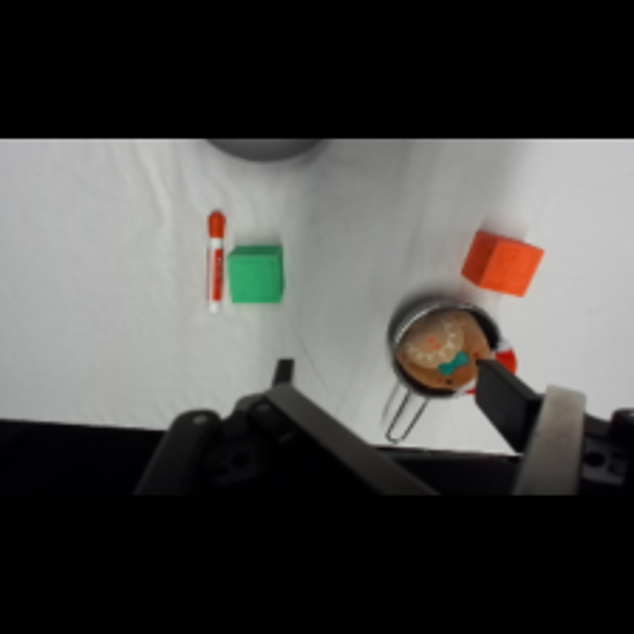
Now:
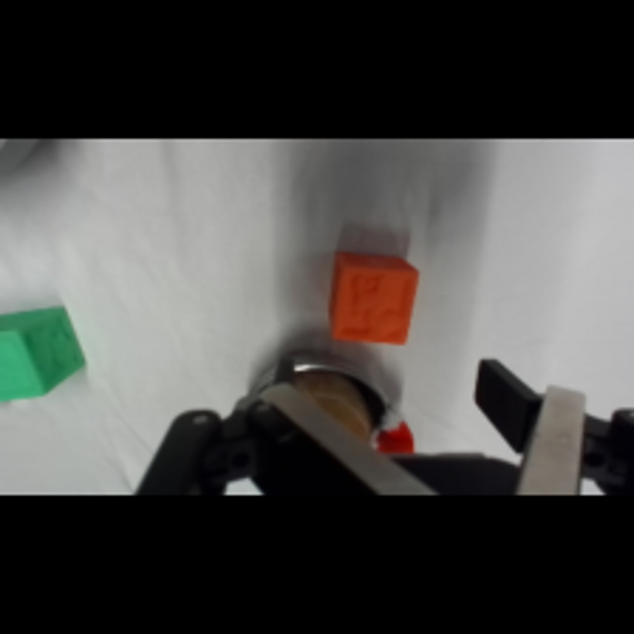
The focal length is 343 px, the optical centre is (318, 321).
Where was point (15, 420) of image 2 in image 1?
[222, 322]
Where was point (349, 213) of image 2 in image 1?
[491, 206]
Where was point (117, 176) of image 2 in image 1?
[347, 161]
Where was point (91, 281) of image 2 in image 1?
[307, 230]
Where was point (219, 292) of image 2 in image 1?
[390, 249]
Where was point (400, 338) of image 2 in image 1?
[521, 292]
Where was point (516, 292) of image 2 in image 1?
[586, 274]
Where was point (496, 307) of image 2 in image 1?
[570, 282]
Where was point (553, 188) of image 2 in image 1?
[626, 207]
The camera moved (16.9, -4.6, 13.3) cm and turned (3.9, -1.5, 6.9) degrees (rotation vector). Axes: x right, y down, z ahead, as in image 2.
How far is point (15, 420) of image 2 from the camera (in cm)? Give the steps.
Match in image 1: (222, 322)
Lens distortion: small
Corrected for the turn = (222, 322) rotated by (-3.9, 1.5, -6.9) degrees = (233, 356)
Shift in x = 233 - 15 = 218 px
Pixels from centre = 233 - 318 = -85 px
Depth = (focal length * move right - pixels from centre * move ahead) / shift = (343 * 16.9 - (-85) * 13.3) / 218 = (5796.7 - (-1130.5)) / 218 = 6927.2 / 218 = 31.8 cm
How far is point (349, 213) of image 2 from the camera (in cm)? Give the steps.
Match in image 1: (491, 206)
Lens distortion: small
Corrected for the turn = (491, 206) rotated by (-3.9, 1.5, -6.9) degrees = (485, 210)
Shift in x = 485 - 349 = 136 px
Pixels from centre = 485 - 318 = 167 px
Depth = (focal length * move right - pixels from centre * move ahead) / shift = (343 * 16.9 - 167 * 13.3) / 136 = (5796.7 - 2221.1) / 136 = 3575.6 / 136 = 26.3 cm
